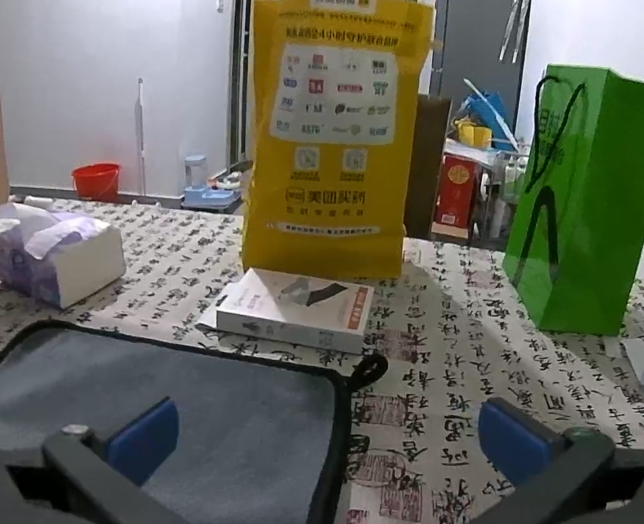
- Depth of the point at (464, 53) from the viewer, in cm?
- Depth: 269.0 cm.
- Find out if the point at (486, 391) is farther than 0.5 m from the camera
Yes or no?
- No
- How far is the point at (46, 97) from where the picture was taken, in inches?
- It's 109.7 in away.
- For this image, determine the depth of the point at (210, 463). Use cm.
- 26.5 cm from the camera.
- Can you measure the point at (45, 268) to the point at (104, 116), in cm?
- 275.5 cm
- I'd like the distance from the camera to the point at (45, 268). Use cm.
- That's 42.6 cm.
